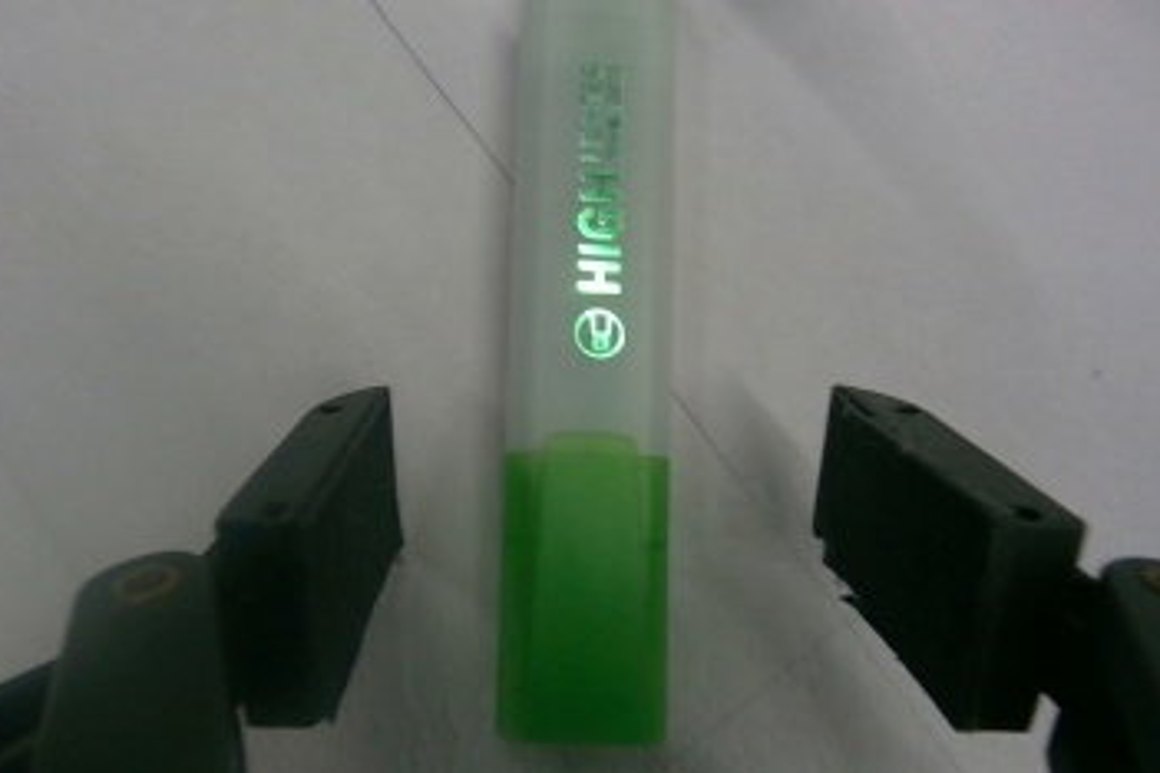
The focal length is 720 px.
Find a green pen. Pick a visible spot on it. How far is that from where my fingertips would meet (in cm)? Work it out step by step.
Where the fingertips would meet: pixel (600, 437), depth ≈ 11.2 cm
Green pen: pixel (589, 431), depth ≈ 10.0 cm
Ahead = object depth − fingertip depth = 10.0 − 11.2 = -1.2 cm
Right of the fingertips ≈ -0.3 cm
Down from the fingertips ≈ -0.2 cm
Total distance = √(ahead² + right² + down²) = √((-1.2)² + (-0.3)² + (-0.2)²) = 1.3 cm
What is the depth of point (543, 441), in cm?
10.0
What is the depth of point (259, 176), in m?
0.12
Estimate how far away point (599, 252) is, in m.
0.10
